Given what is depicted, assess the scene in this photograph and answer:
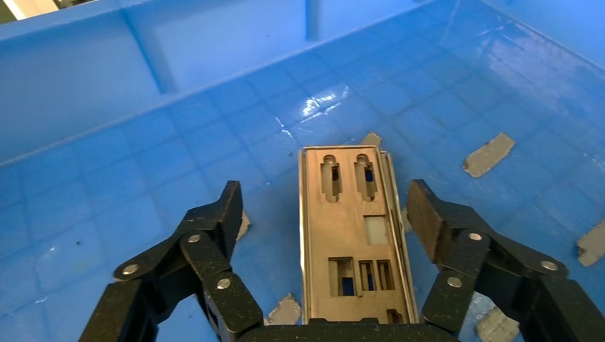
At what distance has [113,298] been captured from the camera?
8.7cm

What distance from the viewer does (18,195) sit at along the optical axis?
21.9cm

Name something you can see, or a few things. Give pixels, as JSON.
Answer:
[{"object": "top plate", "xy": [353, 236]}]
